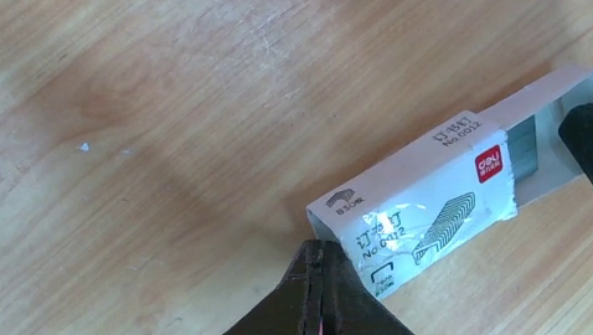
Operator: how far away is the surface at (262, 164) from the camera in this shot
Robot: 5.5 inches
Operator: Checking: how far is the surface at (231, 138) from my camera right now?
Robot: 5.3 inches
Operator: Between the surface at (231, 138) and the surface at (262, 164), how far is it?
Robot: 0.4 inches
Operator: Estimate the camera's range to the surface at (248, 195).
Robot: 5.6 inches
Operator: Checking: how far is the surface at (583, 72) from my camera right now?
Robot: 5.9 inches
